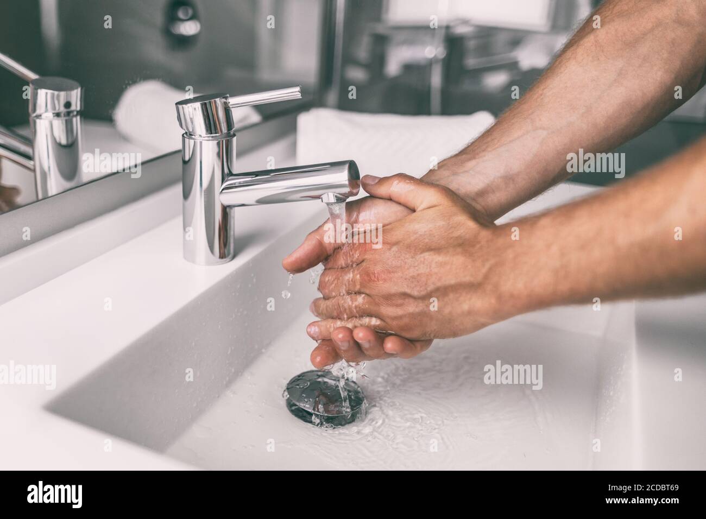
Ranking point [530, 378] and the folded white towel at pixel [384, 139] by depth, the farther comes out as the folded white towel at pixel [384, 139].
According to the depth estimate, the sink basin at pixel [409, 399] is 0.850 m from the camera.
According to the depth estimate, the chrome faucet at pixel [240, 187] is 0.809 m from the camera.
